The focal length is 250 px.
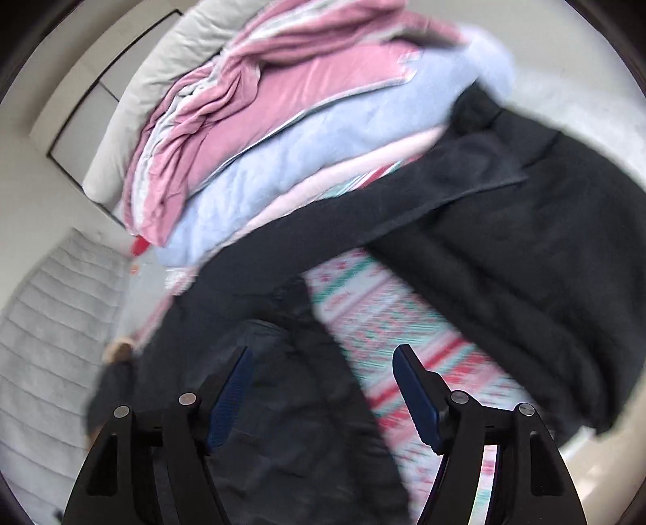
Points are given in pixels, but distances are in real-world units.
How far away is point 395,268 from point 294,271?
0.518 feet

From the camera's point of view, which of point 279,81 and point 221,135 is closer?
point 279,81

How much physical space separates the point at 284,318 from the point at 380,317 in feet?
0.44

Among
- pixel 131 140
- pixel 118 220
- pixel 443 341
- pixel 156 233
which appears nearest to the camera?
pixel 443 341

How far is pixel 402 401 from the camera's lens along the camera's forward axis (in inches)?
8.57

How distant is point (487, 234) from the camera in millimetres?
176

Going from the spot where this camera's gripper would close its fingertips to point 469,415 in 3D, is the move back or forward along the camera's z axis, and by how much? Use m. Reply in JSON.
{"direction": "back", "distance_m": 0.069}

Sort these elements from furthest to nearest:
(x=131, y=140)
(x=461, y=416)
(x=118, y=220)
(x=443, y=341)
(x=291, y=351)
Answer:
(x=118, y=220) > (x=131, y=140) > (x=291, y=351) > (x=443, y=341) > (x=461, y=416)

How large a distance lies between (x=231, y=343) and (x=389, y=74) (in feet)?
1.58

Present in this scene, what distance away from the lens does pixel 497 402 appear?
0.540ft

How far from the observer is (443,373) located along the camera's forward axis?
21.1 centimetres

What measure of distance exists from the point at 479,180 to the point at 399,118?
21.2cm

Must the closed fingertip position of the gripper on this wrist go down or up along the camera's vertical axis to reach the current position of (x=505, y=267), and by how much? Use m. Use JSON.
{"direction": "up", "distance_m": 0.048}

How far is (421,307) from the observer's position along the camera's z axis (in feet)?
0.86

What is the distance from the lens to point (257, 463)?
230mm

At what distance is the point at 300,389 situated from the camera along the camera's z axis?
0.27 meters

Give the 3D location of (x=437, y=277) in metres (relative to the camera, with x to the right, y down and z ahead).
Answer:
(0.102, -0.005, 0.206)

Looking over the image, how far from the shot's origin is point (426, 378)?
8.2 cm

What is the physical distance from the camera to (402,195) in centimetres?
27.7

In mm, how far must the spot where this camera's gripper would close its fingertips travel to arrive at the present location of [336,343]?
168

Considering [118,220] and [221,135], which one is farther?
[118,220]

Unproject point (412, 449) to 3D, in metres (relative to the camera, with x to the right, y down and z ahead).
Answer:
(0.083, 0.156, 0.185)

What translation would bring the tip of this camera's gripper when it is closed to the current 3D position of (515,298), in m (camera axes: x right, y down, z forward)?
(0.138, -0.025, 0.013)

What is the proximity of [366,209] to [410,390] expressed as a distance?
0.882ft

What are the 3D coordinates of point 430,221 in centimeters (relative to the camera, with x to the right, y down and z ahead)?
(10.7, -6.1, 23.0)

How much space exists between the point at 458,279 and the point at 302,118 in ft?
1.23

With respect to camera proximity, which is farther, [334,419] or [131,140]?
[131,140]
